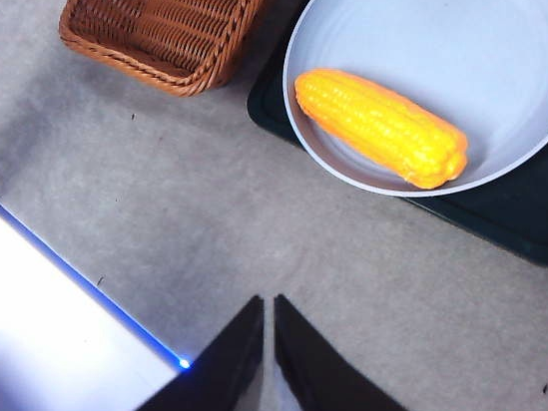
### Along the viewing direction, how far away is the plate at (498, 22)?
Around 31.9 centimeters

### I want to know how far the cob at (378, 127) is from the camera.
Around 29.2 centimeters

### Tell me how far into the scene the table at (140, 192) sits, measured from the camera.
Around 41.3 centimeters

### Figure out whether the basket at (174, 17) or pixel (307, 180) is nearer the camera.
Pixel (307, 180)

